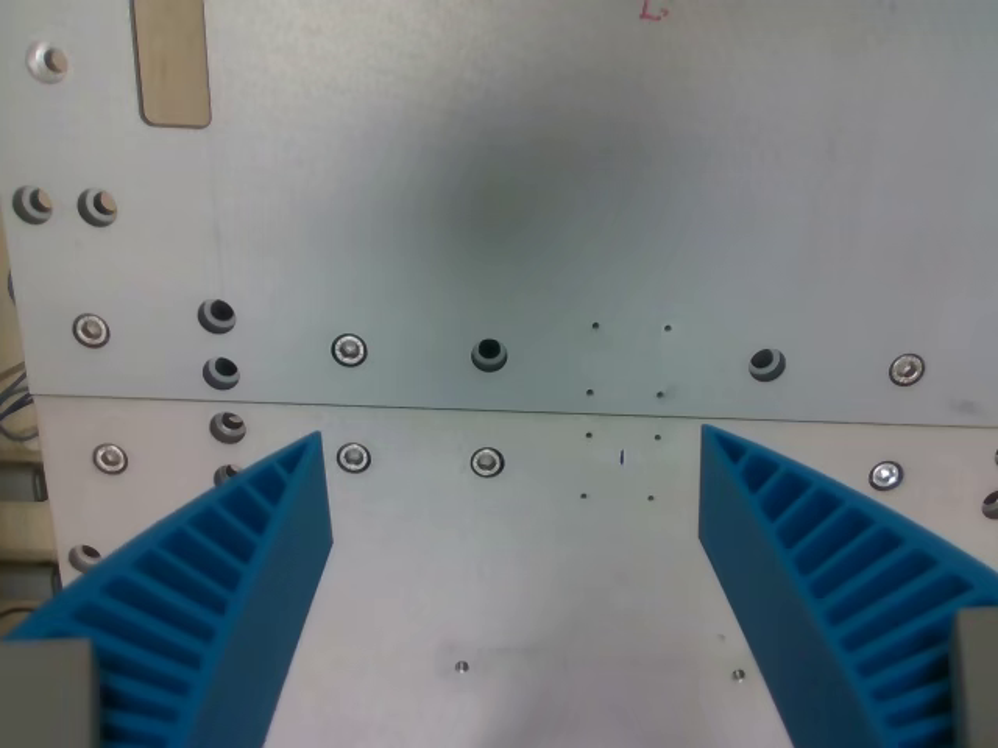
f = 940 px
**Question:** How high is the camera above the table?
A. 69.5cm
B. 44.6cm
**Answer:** B. 44.6cm

